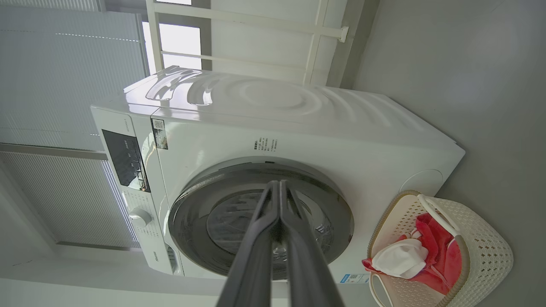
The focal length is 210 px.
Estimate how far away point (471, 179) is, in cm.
45.0
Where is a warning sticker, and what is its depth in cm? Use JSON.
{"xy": [266, 143], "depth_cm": 42.9}
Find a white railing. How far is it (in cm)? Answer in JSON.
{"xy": [325, 31], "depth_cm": 104.0}
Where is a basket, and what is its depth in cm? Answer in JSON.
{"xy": [486, 252], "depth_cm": 31.4}
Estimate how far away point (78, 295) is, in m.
1.839
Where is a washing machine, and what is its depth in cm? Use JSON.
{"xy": [209, 132], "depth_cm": 41.8}
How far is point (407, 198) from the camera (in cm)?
47.9
